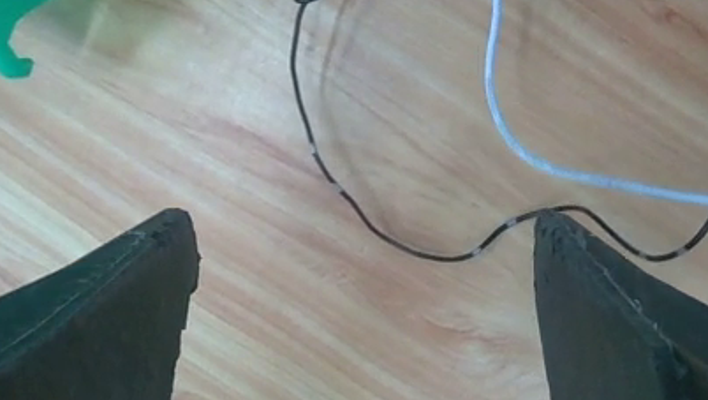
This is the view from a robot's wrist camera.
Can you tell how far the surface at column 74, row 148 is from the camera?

0.251m

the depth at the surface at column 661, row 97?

0.189m

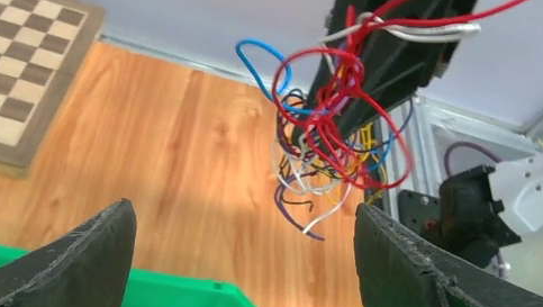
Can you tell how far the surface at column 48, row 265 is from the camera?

0.090m

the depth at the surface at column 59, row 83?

0.568m

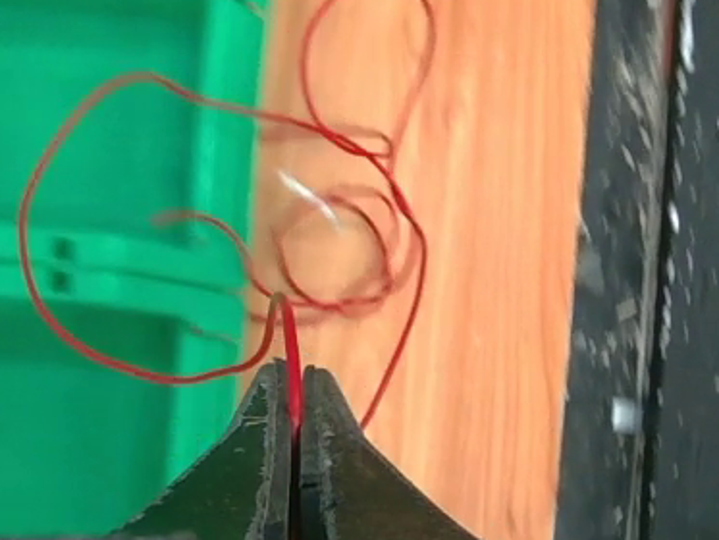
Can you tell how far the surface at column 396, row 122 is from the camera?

0.346m

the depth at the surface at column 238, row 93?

0.299m

